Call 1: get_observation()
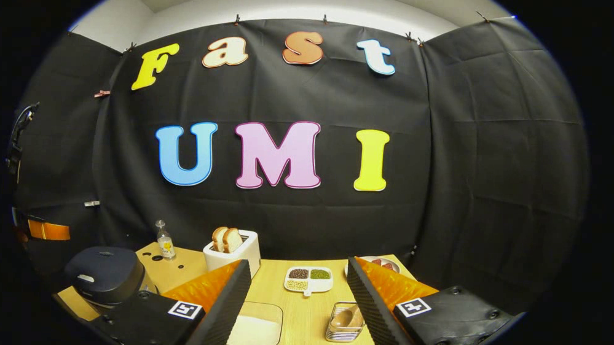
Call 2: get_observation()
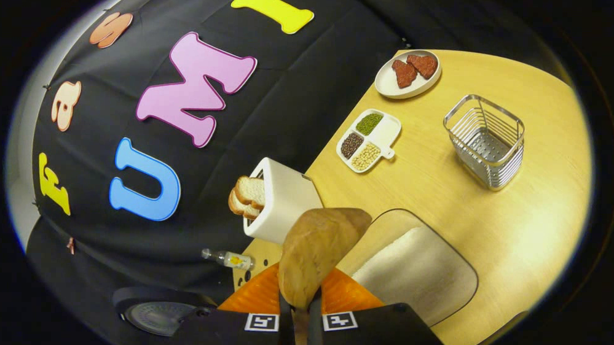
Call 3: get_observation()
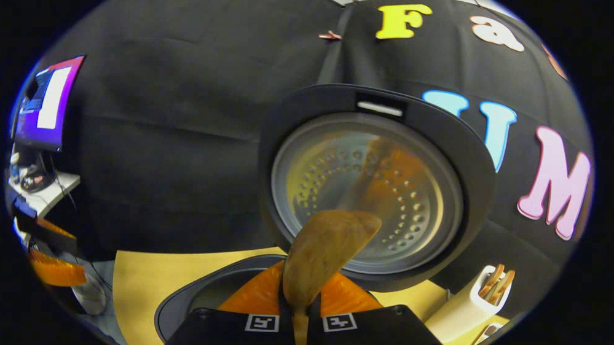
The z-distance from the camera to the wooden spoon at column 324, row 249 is 9.0 cm.
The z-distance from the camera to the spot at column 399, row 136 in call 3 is 13.8 cm.
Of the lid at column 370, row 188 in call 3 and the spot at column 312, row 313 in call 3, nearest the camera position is the spot at column 312, row 313 in call 3.
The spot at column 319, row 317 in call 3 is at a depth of 6.9 cm.
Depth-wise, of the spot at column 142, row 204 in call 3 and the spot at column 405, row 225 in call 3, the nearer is the spot at column 405, row 225 in call 3.
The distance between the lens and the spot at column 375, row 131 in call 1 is 87.1 cm.
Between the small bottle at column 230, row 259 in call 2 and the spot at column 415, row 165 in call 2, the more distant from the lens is the small bottle at column 230, row 259 in call 2.
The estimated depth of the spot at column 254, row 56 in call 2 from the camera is 50.9 cm.
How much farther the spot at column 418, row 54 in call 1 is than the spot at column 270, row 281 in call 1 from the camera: 36.0 cm.
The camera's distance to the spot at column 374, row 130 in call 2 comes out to 43.2 cm.
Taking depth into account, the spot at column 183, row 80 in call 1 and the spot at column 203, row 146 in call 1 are 41.5 cm apart.
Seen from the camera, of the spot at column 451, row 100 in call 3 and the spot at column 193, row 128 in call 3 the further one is the spot at column 193, row 128 in call 3.
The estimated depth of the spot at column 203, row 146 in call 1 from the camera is 76.8 cm.
